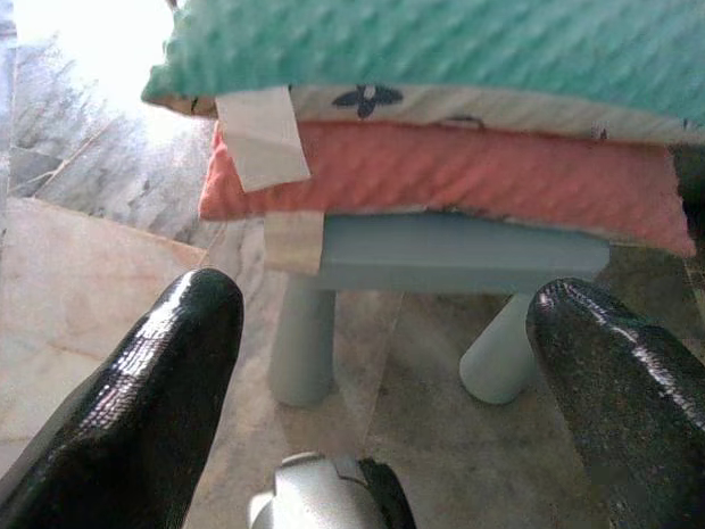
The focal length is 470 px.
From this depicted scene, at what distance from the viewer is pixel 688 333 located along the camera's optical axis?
74.7 cm

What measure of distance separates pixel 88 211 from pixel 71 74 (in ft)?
1.325

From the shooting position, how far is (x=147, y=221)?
76.7cm

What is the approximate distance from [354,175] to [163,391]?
301mm

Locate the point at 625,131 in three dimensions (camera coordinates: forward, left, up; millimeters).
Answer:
(336, -201, 98)

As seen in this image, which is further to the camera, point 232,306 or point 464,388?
point 464,388

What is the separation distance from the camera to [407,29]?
0.295m

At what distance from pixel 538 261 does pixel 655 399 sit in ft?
1.178

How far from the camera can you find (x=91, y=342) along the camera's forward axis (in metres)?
0.643

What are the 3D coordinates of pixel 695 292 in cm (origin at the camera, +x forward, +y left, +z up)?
(80.0, -60.2, -5.0)

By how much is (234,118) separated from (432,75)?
0.133 meters

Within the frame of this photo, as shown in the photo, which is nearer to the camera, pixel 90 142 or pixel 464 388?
pixel 464 388

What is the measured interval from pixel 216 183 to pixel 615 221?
331 mm

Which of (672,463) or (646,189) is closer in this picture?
(672,463)

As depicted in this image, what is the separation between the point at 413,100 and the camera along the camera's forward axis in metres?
0.320

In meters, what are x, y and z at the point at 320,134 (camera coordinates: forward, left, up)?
(0.345, 0.024, 0.097)

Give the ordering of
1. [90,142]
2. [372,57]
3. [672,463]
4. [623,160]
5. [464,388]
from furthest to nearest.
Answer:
[90,142], [464,388], [623,160], [372,57], [672,463]

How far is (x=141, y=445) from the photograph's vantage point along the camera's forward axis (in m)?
0.060

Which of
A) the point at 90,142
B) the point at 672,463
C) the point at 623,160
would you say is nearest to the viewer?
the point at 672,463

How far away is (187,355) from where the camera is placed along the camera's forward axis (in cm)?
7.2

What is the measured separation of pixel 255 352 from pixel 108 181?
16.80 inches

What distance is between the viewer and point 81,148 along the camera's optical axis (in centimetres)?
85.1

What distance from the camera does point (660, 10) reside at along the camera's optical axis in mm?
309
